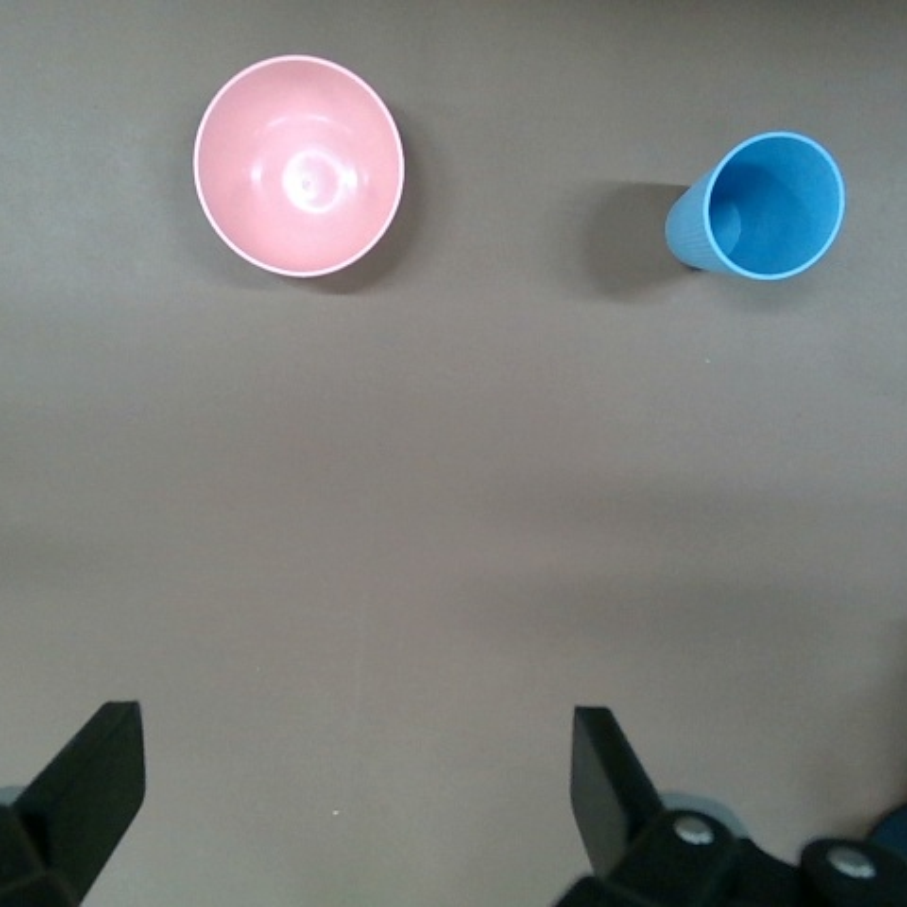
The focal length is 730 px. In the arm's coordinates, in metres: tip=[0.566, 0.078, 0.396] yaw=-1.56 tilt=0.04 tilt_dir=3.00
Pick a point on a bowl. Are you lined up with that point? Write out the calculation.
Bowl: at (297, 146)
Where the gripper would land: (397, 451)
Error right in the picture ≈ -0.066 m
Error up in the picture ≈ 0.217 m
Picture right, in the arm's axes = (cos(yaw), sin(yaw)) = (cos(-1.56), sin(-1.56)) = (0.011, -1.000)
Picture up, in the arm's axes = (-sin(yaw), cos(yaw)) = (1.000, 0.011)
Move = error right * picture right + error up * picture up = -0.066 * (0.011, -1.000) + 0.217 * (1.000, 0.011) = (0.216, 0.068) m
New position = tip + move = (0.566, 0.078) + (0.216, 0.068) = (0.782, 0.146) m
Length of the move = sqrt(0.216^2 + 0.068^2) = 0.226 m
Lined up (within 0.02 m)? 0.226 >= 0.02, so no
